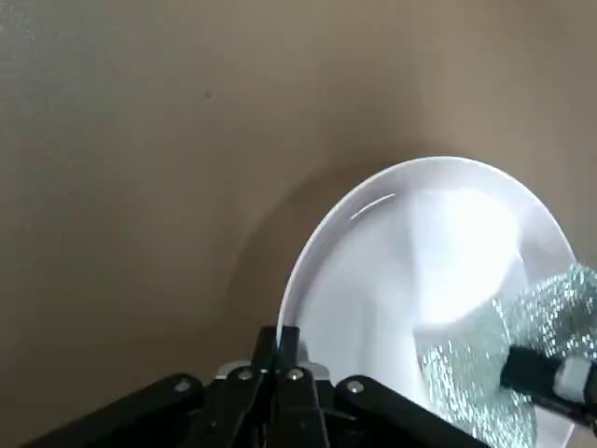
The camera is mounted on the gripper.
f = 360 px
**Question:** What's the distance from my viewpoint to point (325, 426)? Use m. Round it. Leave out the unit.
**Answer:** 0.08

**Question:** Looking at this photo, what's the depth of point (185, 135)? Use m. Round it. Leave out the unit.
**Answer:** 0.16

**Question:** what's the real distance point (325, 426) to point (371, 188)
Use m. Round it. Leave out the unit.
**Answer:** 0.11

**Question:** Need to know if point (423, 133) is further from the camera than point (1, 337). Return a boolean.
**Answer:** True

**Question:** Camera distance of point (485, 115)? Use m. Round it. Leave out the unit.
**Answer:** 0.21

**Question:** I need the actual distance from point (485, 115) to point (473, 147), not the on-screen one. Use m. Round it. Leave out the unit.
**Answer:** 0.02

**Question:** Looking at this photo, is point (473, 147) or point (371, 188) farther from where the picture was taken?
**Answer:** point (473, 147)

